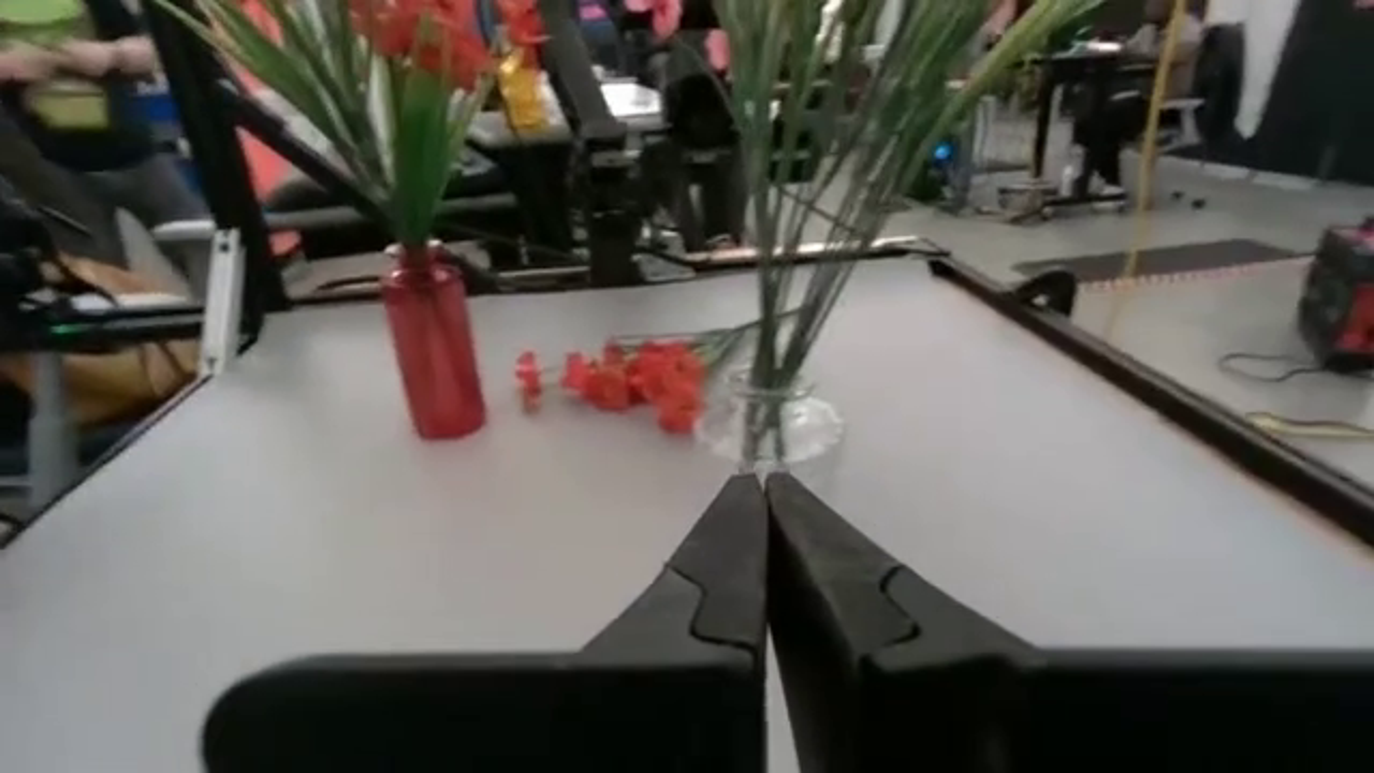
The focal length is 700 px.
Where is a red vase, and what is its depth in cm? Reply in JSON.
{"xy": [421, 286], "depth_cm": 46.7}
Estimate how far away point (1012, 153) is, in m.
4.861
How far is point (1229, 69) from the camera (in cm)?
459.0
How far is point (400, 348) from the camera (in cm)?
48.0
